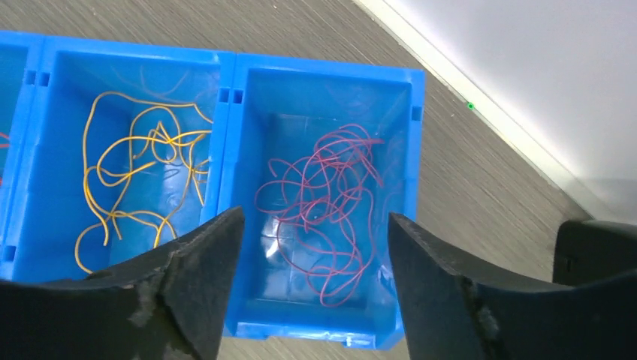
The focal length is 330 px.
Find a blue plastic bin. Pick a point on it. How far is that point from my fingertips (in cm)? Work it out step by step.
Where the fingertips would meet: at (313, 217), depth ~ 14.9 cm
Blue plastic bin: at (297, 97), depth ~ 30.8 cm
Forward = object depth - fingertip depth = 30.8 - 14.9 = 15.9 cm
Right of the fingertips ~ -1.8 cm
Down from the fingertips ~ -9.6 cm
Total distance = sqrt(forward**2 + right**2 + down**2) = sqrt(15.9**2 + (-1.8)**2 + (-9.6)**2) = 18.7 cm
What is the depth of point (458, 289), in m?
0.075
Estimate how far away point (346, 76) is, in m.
0.259
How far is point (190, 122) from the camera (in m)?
0.358
